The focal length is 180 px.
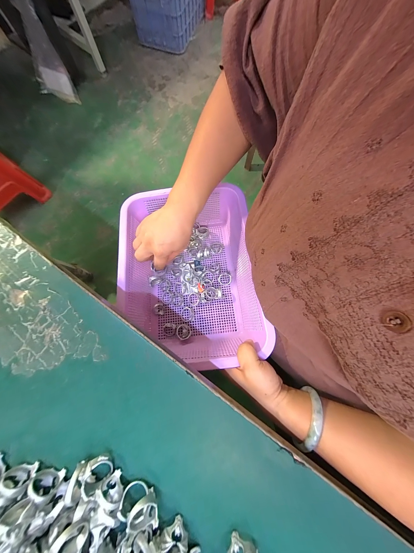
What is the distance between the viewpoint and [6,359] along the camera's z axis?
0.185 meters

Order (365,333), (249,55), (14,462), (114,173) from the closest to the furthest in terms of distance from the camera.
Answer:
(365,333)
(14,462)
(249,55)
(114,173)

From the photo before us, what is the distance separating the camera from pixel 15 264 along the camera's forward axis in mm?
204

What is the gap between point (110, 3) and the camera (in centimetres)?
116.2

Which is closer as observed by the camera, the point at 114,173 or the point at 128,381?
the point at 128,381

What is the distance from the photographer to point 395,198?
3.81 inches

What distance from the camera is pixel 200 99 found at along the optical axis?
113.2cm

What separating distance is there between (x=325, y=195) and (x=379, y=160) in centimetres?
2.8

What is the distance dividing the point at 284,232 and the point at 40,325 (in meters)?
0.262

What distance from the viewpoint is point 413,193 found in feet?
0.303

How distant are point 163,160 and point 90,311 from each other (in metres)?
1.115

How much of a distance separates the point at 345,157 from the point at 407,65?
4.0 centimetres

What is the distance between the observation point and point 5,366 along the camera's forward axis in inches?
7.27

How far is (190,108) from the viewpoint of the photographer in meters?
1.108

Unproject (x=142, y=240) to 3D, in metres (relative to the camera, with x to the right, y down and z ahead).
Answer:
(-0.105, -0.058, 0.289)

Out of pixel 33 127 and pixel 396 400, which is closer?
pixel 396 400

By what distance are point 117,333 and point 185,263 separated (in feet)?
0.660

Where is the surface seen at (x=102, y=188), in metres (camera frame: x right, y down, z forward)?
(-0.575, -0.480, 0.981)

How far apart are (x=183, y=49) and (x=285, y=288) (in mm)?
1867

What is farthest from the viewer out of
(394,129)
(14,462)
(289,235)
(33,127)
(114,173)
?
(33,127)

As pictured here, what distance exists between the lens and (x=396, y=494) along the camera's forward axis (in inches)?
6.22

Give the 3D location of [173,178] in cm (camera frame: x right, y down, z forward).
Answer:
(-19.5, -56.7, 104.2)

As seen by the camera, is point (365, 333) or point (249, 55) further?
point (249, 55)
